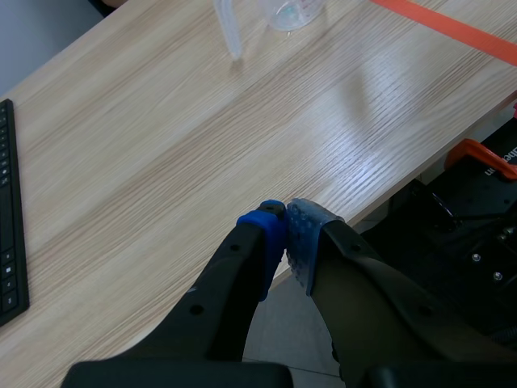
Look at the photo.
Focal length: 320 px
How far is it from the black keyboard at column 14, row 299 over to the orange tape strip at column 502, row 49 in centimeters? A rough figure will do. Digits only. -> 54
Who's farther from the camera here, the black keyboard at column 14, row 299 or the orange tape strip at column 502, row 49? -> black keyboard
